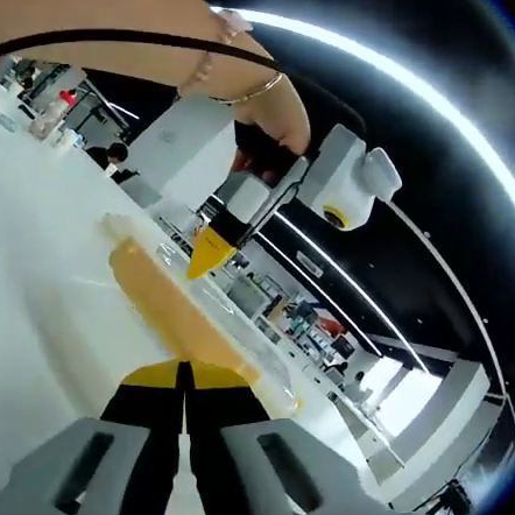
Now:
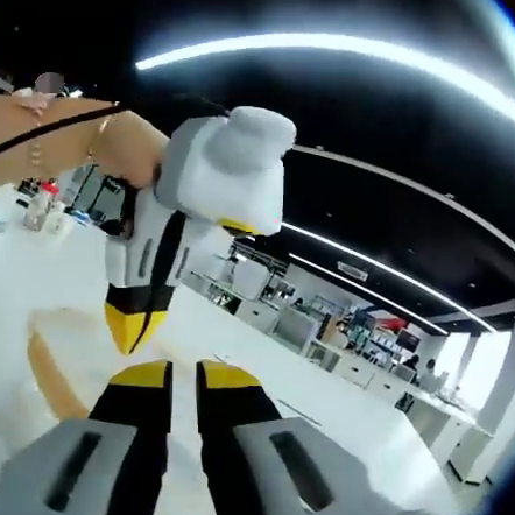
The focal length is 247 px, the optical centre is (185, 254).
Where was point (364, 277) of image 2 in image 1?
[318, 274]
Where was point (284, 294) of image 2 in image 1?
[238, 264]
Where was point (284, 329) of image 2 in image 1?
[236, 296]
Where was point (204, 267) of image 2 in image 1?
[172, 215]
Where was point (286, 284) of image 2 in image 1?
[241, 256]
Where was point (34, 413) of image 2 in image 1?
[66, 328]
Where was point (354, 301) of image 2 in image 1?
[302, 292]
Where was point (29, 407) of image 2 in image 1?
[60, 322]
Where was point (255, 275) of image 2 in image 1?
hidden
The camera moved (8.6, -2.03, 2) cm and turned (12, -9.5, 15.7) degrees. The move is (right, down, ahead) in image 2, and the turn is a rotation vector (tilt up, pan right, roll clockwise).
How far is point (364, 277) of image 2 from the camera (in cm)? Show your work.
Same point in image 1: (318, 274)
Lens distortion: too large to triangulate
Depth ≈ 407.7 cm
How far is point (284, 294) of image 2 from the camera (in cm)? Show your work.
Same point in image 1: (238, 264)
Lens distortion: too large to triangulate
Depth ≈ 466.8 cm
